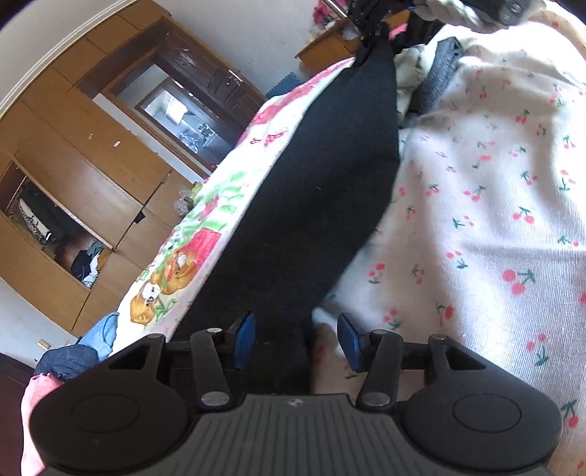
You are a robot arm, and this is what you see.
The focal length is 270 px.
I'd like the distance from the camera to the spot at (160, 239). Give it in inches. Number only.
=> 81.3
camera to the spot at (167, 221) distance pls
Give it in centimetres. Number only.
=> 209.0
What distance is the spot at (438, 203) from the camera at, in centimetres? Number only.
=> 15.4
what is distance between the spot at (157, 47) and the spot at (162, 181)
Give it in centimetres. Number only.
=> 173.3
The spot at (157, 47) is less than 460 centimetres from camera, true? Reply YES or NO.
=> YES.
